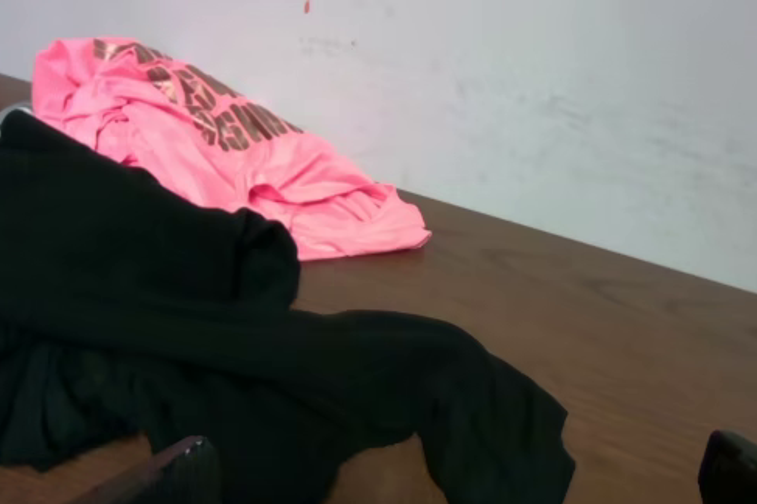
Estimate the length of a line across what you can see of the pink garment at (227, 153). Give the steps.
Real size ≈ 39.3 cm
Opposite edges: (41, 53), (404, 248)
Size in the image = √((404 - 41)² + (248 - 53)²) = 412 px
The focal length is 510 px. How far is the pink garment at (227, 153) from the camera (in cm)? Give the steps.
Distance = focal length × real size / size in the image = 510 × 39.3 / 412 = 48.6 cm
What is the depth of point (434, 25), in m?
0.526
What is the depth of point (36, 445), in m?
0.223
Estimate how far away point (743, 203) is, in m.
0.595
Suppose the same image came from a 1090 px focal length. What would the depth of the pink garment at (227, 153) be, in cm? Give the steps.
Distance = focal length × real size / size in the image = 1090 × 39.3 / 412 = 104.0 cm
